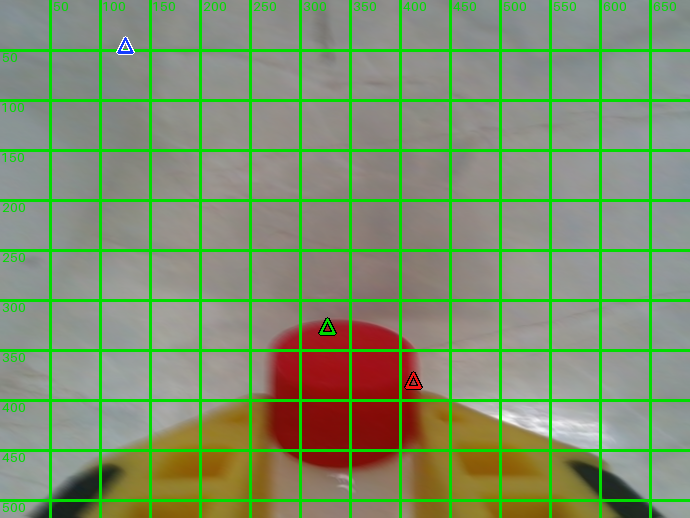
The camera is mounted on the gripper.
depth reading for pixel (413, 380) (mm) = 83
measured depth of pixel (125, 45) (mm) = 103
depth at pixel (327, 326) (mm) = 99
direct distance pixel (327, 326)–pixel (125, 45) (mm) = 84
